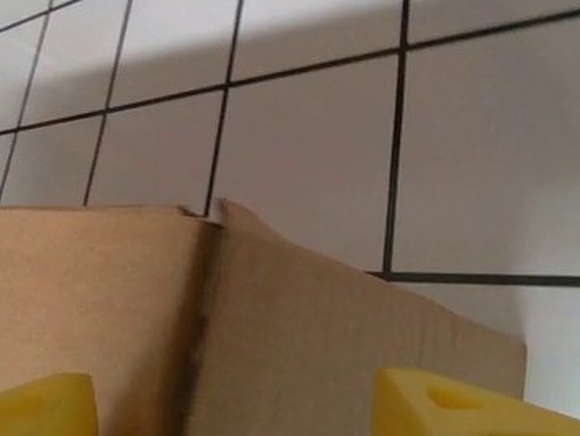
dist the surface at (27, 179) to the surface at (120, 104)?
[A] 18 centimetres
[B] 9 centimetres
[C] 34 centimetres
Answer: [B] 9 centimetres
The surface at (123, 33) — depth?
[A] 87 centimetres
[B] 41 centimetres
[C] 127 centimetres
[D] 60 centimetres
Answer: [B] 41 centimetres
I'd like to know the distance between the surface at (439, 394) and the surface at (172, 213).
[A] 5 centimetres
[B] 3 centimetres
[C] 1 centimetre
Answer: [A] 5 centimetres
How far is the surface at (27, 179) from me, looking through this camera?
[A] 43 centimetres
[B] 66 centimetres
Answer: [A] 43 centimetres
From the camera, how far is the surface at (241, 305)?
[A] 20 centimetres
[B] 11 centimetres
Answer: [B] 11 centimetres
